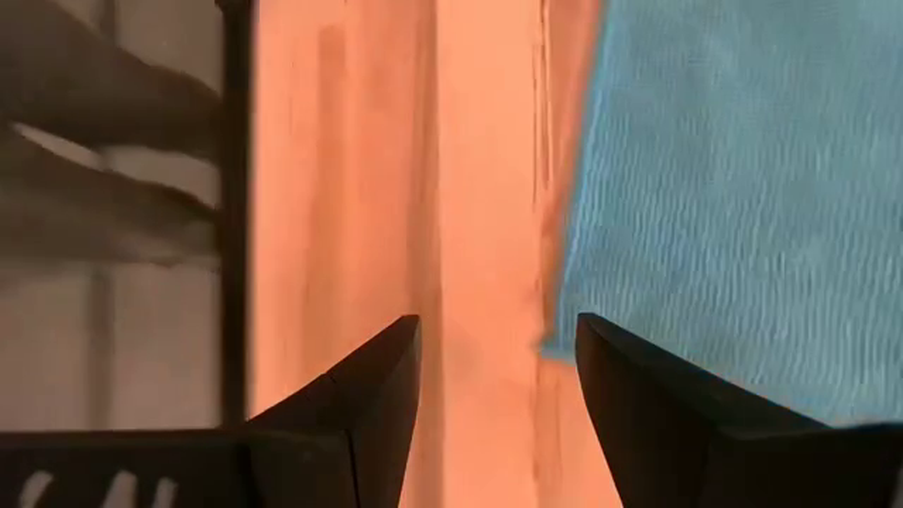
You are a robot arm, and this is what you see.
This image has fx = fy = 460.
1. Tell me how to nudge the arm so it's aiming right at the cloth near x=735, y=256.
74 millimetres right, 7 millimetres up.
2. Along the approach direction, how far must the gripper still advance to reach the cloth near x=735, y=256?
Around 34 millimetres.
